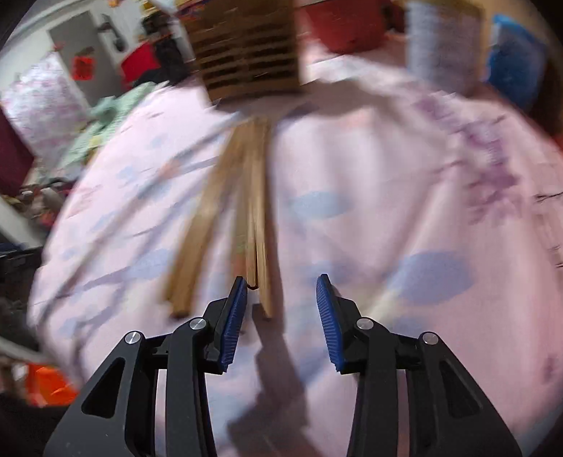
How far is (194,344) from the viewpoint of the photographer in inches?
2.64

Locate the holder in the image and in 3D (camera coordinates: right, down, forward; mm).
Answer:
(246, 48), at (-44, -220, 204)

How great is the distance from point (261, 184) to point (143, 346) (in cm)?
14.6

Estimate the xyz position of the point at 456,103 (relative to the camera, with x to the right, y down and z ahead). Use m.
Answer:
(0.247, -0.177, 0.203)

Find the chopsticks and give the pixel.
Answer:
(246, 210)

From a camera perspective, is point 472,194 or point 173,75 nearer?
point 472,194

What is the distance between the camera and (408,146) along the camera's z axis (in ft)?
0.57

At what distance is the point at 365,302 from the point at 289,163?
129mm

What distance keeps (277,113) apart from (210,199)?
0.14 metres

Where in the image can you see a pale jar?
(442, 48)

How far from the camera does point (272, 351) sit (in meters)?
0.11

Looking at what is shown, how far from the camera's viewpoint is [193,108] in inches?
11.91

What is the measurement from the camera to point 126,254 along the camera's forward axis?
17.4 cm

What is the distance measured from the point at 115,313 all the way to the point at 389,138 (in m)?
0.30

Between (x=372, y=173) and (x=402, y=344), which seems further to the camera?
(x=372, y=173)

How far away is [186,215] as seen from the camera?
18.2cm

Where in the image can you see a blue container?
(517, 67)

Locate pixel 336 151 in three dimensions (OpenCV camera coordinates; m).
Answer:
(0.049, -0.068, 0.185)

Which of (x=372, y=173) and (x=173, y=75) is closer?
(x=372, y=173)

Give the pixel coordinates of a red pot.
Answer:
[348, 20]

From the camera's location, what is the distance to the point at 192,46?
20.0 centimetres

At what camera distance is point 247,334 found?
0.399ft
